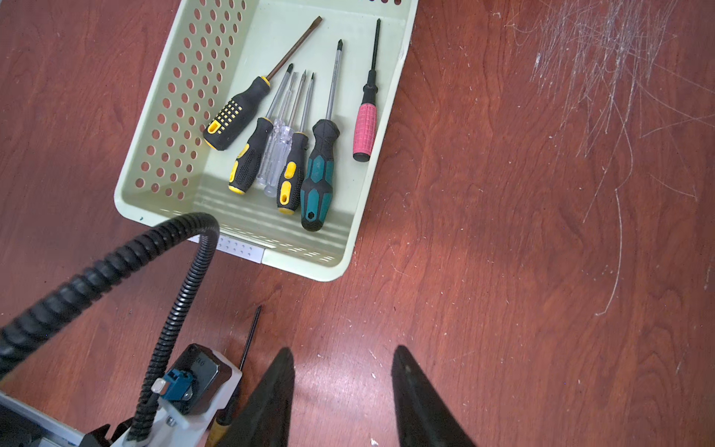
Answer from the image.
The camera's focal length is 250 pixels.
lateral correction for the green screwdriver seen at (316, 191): left
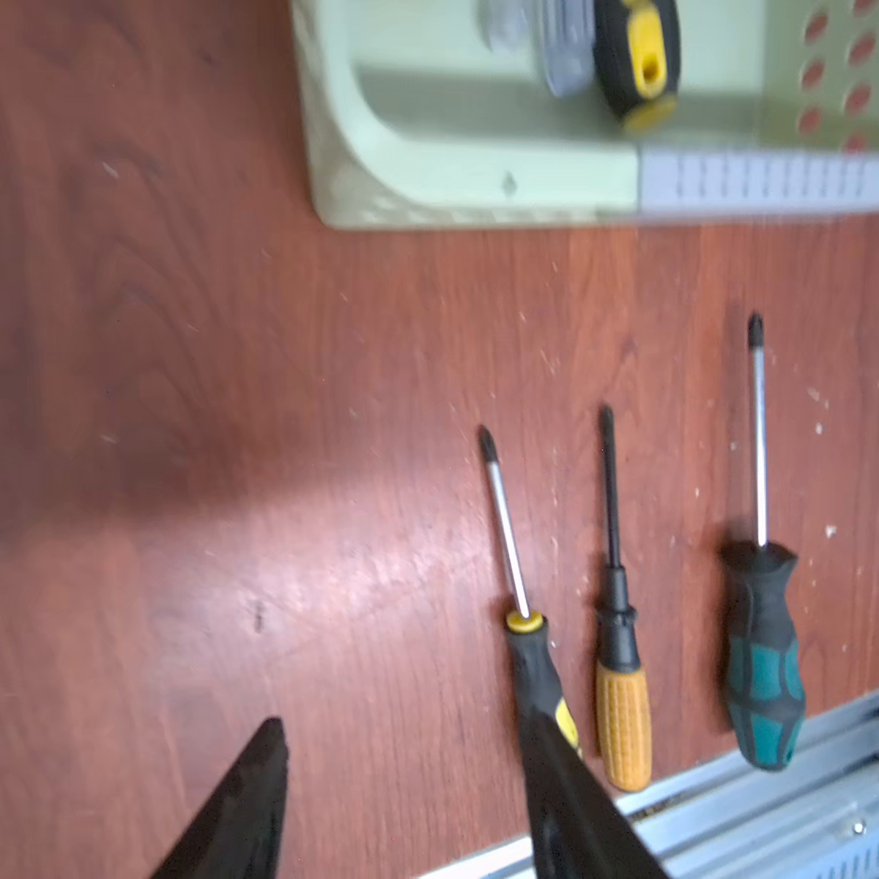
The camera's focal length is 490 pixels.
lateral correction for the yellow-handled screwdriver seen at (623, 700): right
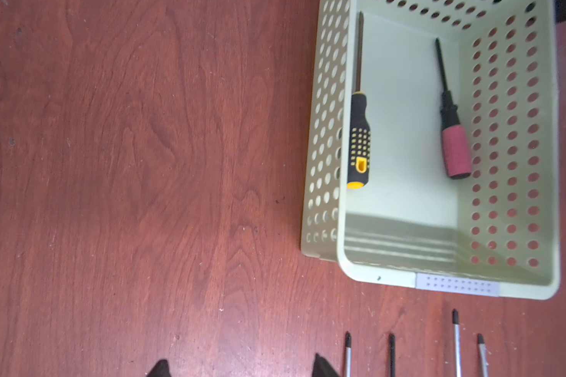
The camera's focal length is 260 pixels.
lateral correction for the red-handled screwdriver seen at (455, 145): right
